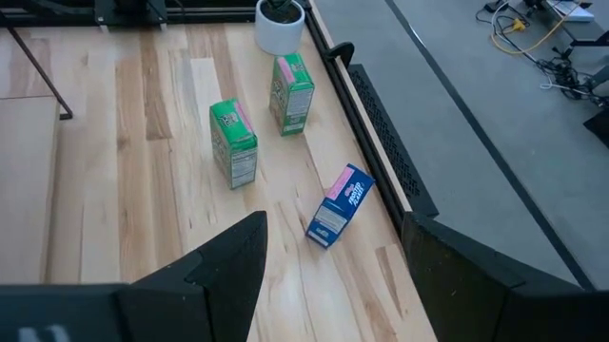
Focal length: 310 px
Operator: Look at the green cereal box @ (233, 137): is the blue cereal box @ (345, 195) to its left or its right in the photo?
Robot: right
Operator: For grasp planning: is the width of the blue cereal box @ (345, 195) less than 70 mm? Write 1 for yes and 0 for no.
Robot: 1
Operator: The potted plant won't move. To reach it, does the blue cereal box @ (345, 195) go up or down in the image?
Robot: up
Operator: If you start at the green cereal box @ (233, 137) and move toward the blue cereal box @ (345, 195) in the picture, do you go down or up?
Robot: down
Operator: The green cereal box @ (233, 137) doesn't move, so does the potted plant have to travel farther from the camera or closer to the camera to get to it?
Robot: closer
Operator: Camera-relative depth: does the potted plant move closer or farther to get to the blue cereal box @ (345, 195)?
Robot: closer
